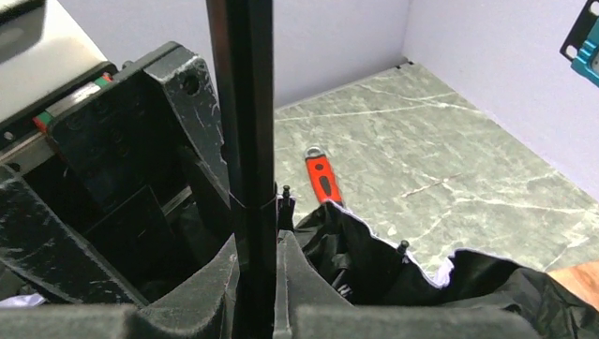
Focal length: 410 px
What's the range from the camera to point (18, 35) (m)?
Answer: 0.113
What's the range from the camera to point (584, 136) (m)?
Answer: 0.568
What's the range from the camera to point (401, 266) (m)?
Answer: 0.201
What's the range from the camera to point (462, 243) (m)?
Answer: 0.536
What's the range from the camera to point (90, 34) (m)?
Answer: 0.584
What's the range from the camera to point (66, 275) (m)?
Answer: 0.130
